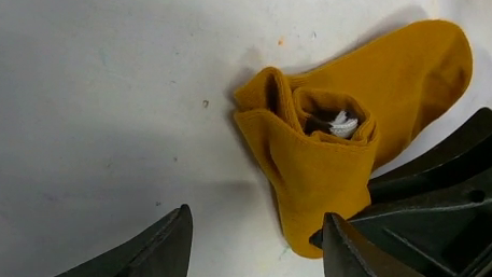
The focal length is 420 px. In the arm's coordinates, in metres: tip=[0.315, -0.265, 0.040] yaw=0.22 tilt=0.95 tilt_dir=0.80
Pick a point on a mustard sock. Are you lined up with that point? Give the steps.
Mustard sock: at (405, 78)
Going straight down, the gripper lands at: (202, 194)
Gap right in the picture ≈ 0.128 m
Gap up in the picture ≈ 0.030 m
Picture right, in the arm's axes = (cos(yaw), sin(yaw)) = (cos(0.22), sin(0.22)) = (0.976, 0.218)
Picture up, in the arm's axes = (-sin(yaw), cos(yaw)) = (-0.218, 0.976)
Move = gap right × picture right + gap up × picture up = 0.128 × (0.976, 0.218) + 0.030 × (-0.218, 0.976) = (0.118, 0.057) m
Goal = tip + move = (0.315, -0.265) + (0.118, 0.057) = (0.433, -0.208) m
Length of the move = √(0.118² + 0.057²) = 0.131 m
Lined up (within 0.02 m)? 0.131 ≥ 0.02, so no
